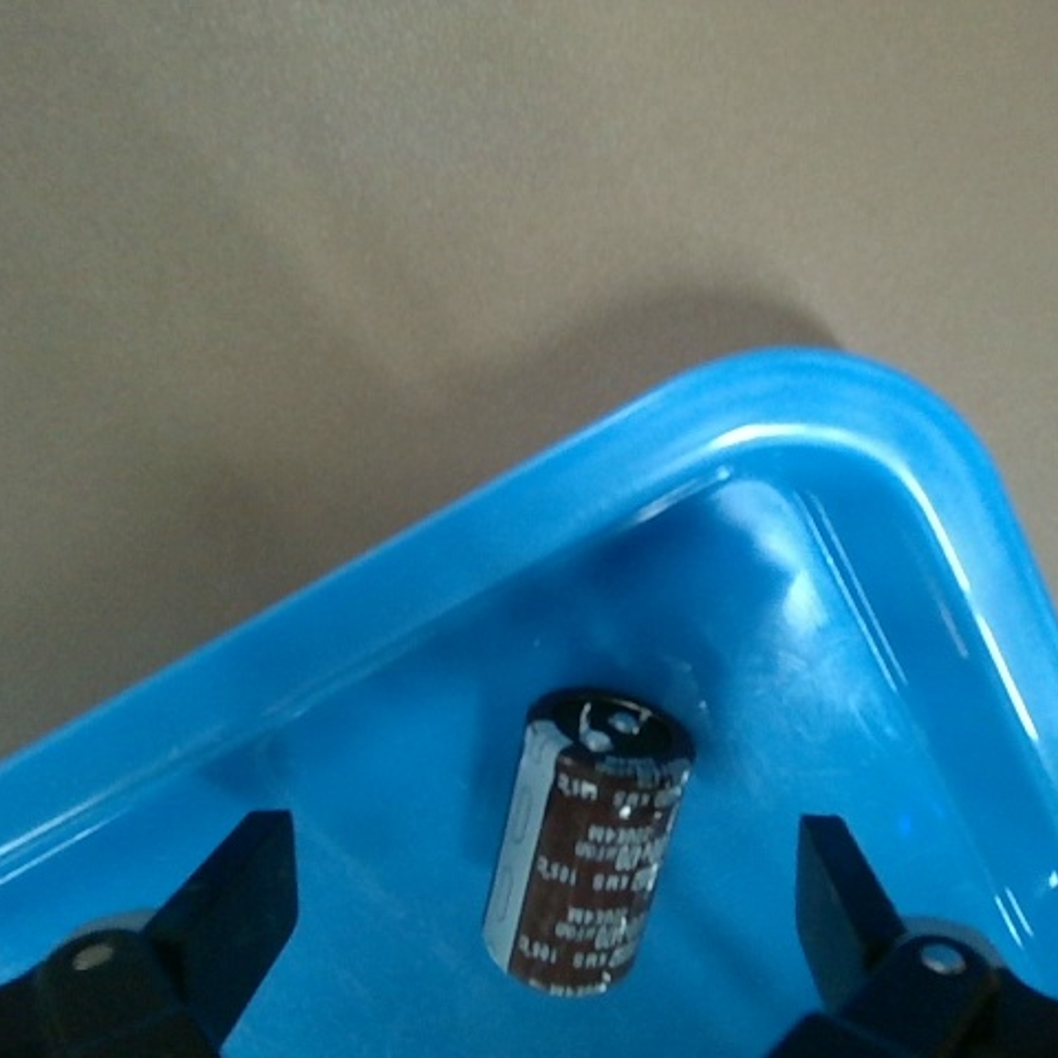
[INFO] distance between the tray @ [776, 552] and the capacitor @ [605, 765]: 5 cm
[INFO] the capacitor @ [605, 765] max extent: 5 cm
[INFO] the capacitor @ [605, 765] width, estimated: 3 cm
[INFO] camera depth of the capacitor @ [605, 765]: 14 cm
